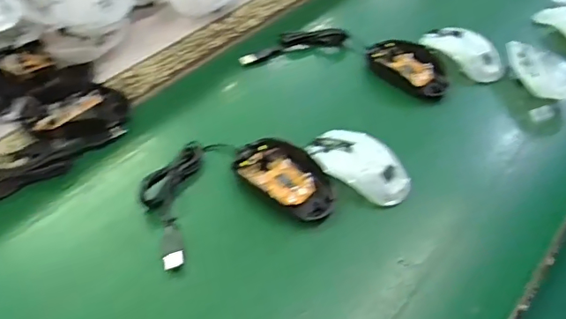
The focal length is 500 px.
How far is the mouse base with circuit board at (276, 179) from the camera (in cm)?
47.4
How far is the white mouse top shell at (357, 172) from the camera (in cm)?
48.1
